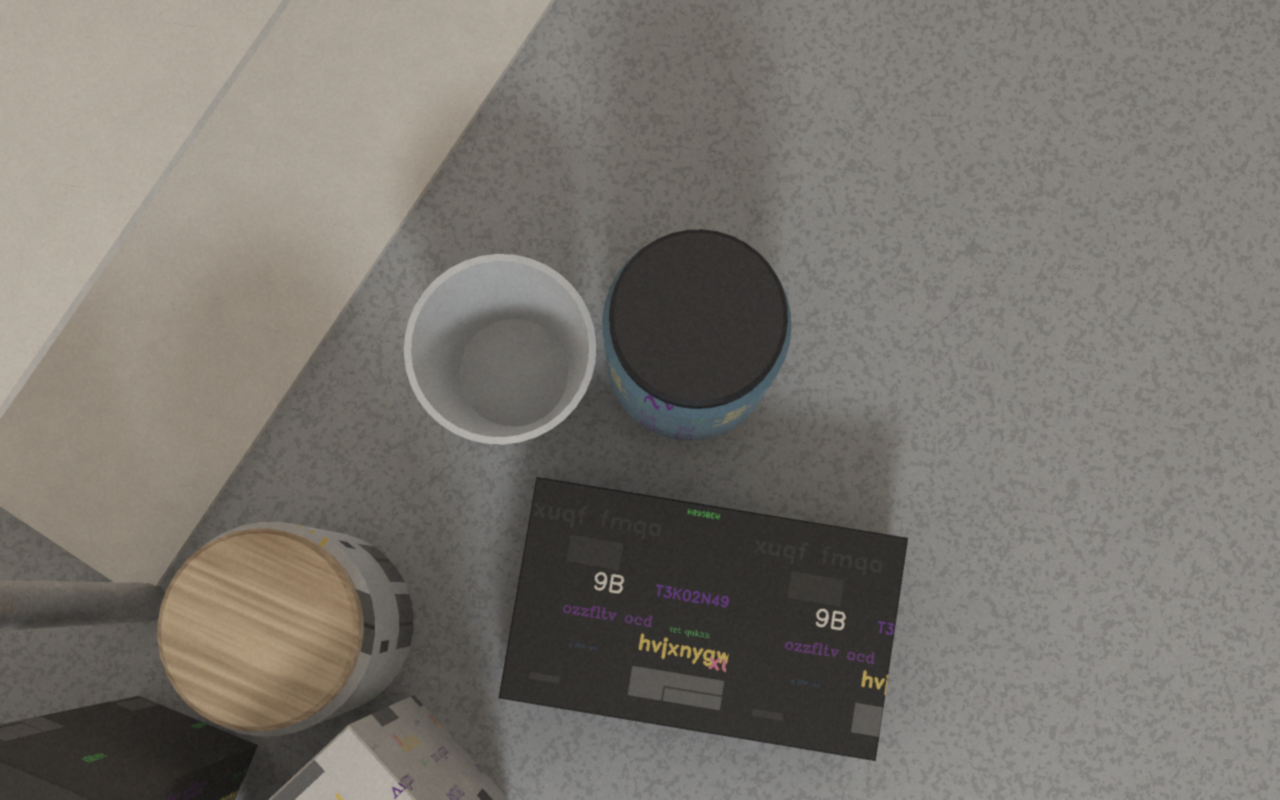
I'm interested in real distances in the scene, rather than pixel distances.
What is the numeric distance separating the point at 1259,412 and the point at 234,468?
476 millimetres

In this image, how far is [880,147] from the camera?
79.4 centimetres

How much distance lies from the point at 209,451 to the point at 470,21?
236 millimetres

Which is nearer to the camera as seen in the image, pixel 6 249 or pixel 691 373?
pixel 6 249

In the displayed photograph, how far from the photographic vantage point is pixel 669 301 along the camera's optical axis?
0.66m

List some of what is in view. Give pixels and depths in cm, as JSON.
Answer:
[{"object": "jar", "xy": [694, 333], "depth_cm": 65.6}]

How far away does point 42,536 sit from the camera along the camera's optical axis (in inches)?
30.43

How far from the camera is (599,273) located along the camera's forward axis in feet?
2.58

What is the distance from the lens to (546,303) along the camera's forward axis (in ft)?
2.44

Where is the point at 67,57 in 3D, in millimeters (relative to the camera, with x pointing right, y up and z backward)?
(-172, 103, -503)

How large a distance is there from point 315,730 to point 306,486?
112 mm

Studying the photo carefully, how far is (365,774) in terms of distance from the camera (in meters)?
0.59

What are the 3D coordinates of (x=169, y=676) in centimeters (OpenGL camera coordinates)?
(-17.7, -10.4, -63.1)

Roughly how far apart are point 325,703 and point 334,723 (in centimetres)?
13.9

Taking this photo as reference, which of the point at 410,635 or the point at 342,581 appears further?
the point at 410,635

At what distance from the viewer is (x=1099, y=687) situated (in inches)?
30.13

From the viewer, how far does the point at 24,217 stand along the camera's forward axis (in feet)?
1.63

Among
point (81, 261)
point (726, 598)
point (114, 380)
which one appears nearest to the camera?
point (81, 261)
